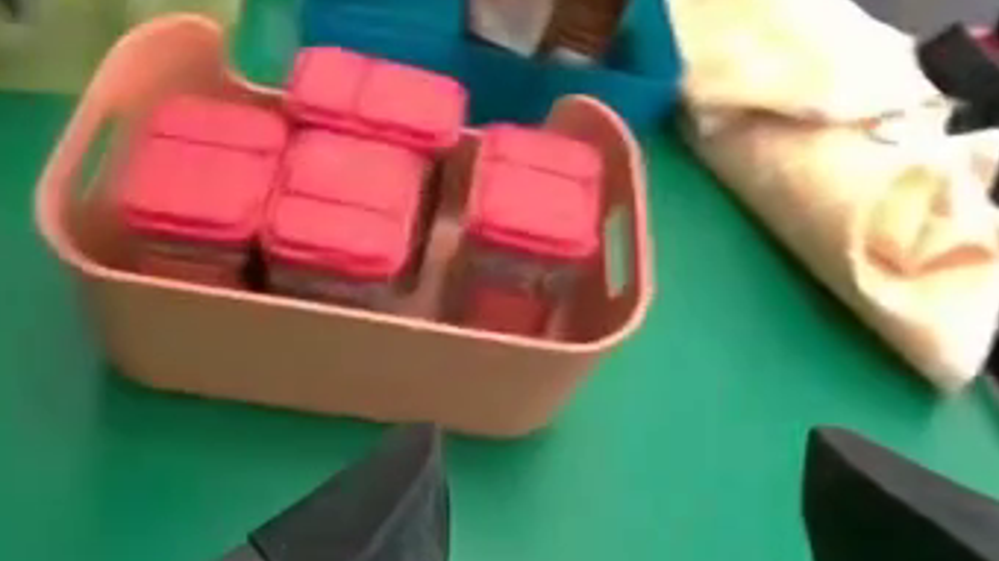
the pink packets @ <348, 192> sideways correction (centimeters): left: 7.8
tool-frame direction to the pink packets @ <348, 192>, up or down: down
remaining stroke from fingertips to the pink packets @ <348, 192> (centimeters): 22.1
